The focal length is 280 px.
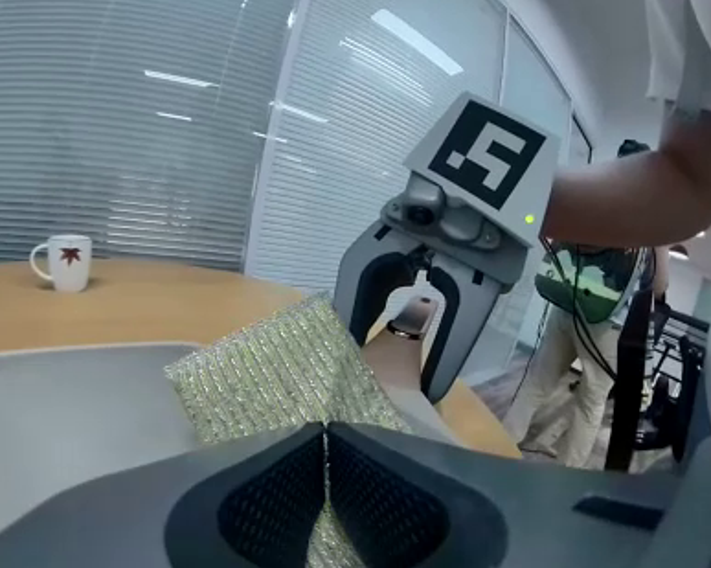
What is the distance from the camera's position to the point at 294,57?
737 millimetres

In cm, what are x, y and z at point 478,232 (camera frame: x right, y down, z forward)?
(7.6, -3.2, 16.6)

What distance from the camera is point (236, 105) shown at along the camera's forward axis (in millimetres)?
692

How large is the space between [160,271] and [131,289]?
17.1cm

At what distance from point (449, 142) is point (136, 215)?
819mm

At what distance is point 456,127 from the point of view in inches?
6.21

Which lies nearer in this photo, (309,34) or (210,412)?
(210,412)

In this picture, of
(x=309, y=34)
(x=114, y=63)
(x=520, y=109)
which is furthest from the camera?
(x=520, y=109)

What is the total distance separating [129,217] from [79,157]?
0.22 metres

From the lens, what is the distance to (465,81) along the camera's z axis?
1.18 metres

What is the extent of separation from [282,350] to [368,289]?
82mm

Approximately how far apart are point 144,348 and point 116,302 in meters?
0.33

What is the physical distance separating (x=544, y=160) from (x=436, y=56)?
1.34 metres

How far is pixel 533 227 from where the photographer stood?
143mm

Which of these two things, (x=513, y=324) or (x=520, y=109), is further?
(x=513, y=324)

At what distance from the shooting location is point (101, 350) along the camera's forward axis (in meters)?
0.13

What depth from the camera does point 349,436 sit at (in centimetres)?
9.2

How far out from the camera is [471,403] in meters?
0.34

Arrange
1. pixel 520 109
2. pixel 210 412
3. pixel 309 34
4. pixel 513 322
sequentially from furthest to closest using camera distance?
pixel 513 322
pixel 520 109
pixel 309 34
pixel 210 412

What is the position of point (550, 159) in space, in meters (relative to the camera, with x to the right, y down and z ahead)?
(0.111, -0.070, 0.135)

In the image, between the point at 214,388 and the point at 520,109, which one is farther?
the point at 520,109

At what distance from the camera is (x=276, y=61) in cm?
71.2

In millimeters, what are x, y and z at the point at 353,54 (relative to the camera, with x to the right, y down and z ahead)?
(16, -828, 839)
